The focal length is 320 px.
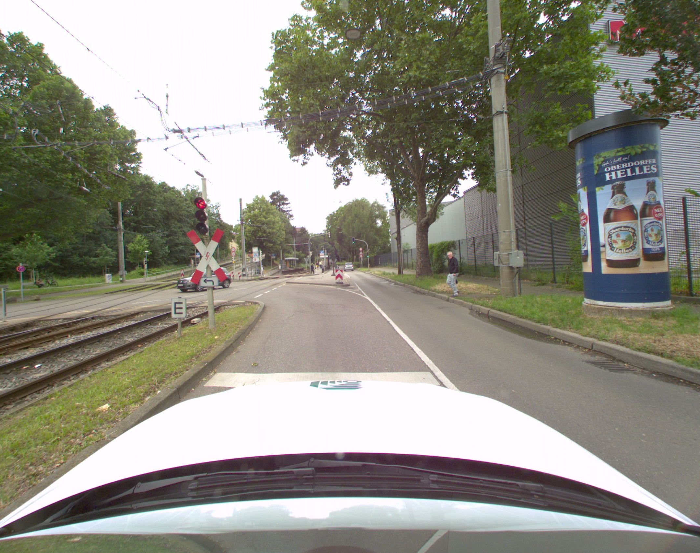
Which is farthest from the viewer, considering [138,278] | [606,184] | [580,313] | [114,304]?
[138,278]

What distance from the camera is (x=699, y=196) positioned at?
417 centimetres

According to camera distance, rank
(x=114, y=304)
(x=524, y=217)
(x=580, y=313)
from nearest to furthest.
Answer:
(x=580, y=313), (x=114, y=304), (x=524, y=217)

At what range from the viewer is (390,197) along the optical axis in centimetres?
2906

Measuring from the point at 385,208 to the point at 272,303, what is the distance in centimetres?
6717

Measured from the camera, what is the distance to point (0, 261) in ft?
129

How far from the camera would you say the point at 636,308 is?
6.74 m

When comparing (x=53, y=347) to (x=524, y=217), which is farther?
(x=524, y=217)

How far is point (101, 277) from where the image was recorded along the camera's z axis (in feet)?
153

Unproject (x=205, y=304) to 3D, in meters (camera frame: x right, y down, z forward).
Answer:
(-6.08, 1.14, 13.01)

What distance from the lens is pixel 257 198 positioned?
58418 mm

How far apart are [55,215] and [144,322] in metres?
27.2

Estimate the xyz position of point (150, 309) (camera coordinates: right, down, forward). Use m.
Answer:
(-8.15, 1.34, 12.52)

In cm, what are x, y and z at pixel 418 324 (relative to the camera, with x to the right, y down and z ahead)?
(165, 115, 792)

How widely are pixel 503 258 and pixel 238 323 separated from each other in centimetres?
860

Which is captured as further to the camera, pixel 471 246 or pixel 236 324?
pixel 471 246

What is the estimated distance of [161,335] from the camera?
7.75 meters

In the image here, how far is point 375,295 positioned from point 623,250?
961 centimetres

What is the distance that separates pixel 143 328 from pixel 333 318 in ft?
19.0

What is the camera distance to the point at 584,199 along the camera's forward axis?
730cm

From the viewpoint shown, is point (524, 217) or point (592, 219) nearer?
point (592, 219)

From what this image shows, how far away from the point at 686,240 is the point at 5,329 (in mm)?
19897

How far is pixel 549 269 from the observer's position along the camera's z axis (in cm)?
1624
